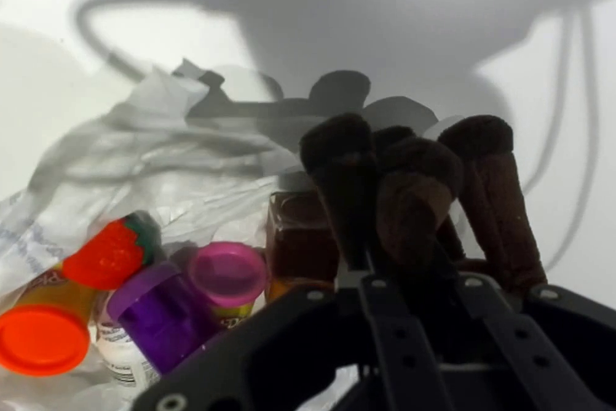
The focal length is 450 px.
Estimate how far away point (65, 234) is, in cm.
23.9
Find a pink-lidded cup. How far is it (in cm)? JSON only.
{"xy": [227, 274], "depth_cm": 28.6}
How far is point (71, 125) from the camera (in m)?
0.255
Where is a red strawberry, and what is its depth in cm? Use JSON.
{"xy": [110, 255], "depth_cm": 26.0}
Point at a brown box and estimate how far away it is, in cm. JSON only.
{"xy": [298, 237], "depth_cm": 26.8}
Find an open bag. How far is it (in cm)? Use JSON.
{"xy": [152, 139], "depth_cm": 23.4}
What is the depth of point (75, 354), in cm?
26.7
